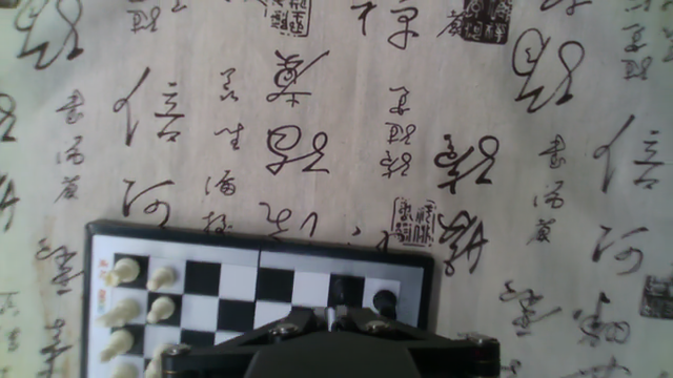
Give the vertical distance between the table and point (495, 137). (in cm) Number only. 0
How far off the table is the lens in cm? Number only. 30
